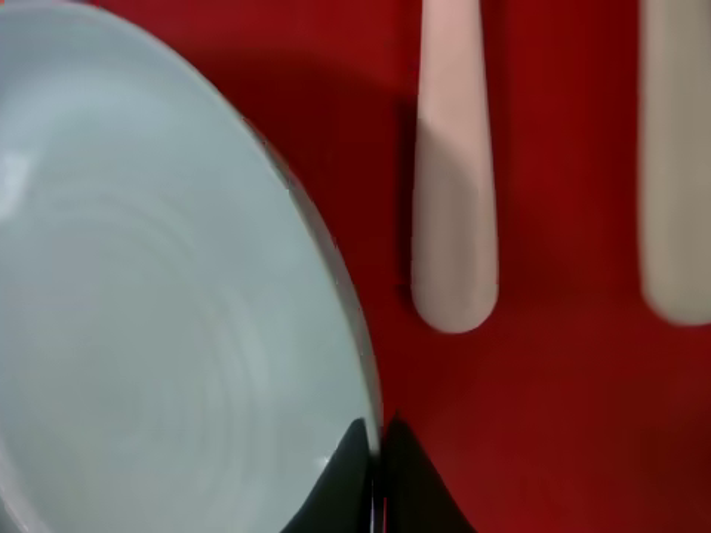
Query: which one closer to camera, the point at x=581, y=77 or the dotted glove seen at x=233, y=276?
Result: I don't see the dotted glove anywhere in the frame.
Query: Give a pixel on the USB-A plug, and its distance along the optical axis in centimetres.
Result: I don't see any USB-A plug in this image.
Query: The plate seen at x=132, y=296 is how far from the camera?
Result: 14.7 cm.
